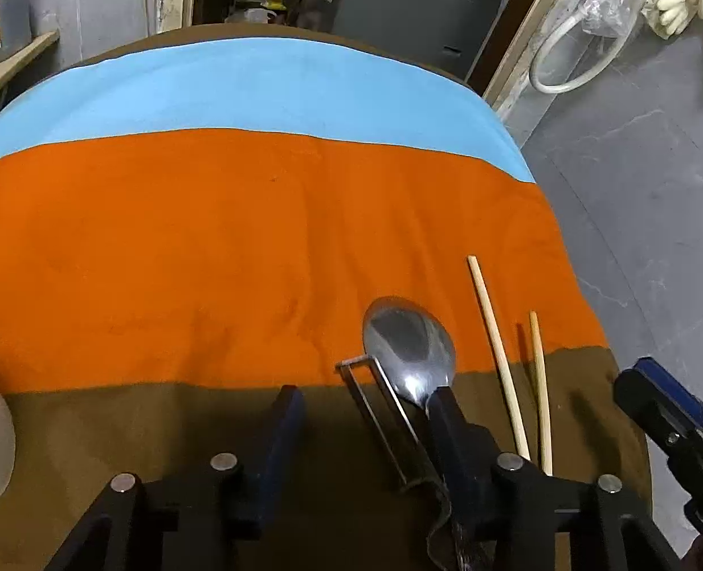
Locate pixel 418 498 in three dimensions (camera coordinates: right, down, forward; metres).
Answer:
(0.024, 0.079, 0.112)

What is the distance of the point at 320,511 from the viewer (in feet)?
0.338

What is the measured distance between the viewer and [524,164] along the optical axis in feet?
0.978

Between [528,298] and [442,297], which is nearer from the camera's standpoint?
[442,297]

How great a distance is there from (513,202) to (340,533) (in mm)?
234

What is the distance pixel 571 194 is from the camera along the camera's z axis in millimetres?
659

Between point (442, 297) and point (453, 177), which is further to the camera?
point (453, 177)

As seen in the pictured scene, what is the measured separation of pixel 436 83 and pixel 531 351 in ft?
0.909

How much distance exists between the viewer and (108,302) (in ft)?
0.402

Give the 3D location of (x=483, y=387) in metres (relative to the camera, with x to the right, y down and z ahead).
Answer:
(0.058, 0.045, 0.143)

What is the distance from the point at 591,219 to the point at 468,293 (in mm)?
645

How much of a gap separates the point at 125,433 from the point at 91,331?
0.046 meters

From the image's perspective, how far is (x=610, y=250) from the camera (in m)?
0.570

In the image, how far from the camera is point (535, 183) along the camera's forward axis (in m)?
0.275

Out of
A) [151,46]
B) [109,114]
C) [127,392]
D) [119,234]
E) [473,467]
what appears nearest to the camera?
[473,467]

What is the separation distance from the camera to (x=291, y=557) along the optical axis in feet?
0.298

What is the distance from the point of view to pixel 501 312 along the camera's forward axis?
0.175m

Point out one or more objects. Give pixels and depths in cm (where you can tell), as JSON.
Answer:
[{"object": "striped cloth", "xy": [200, 249], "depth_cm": 14.6}, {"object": "metal peeler", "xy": [377, 415], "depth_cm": 12.7}, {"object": "steel spoon", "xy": [408, 350], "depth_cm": 14.2}, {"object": "grey tiled floor", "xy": [685, 204]}]
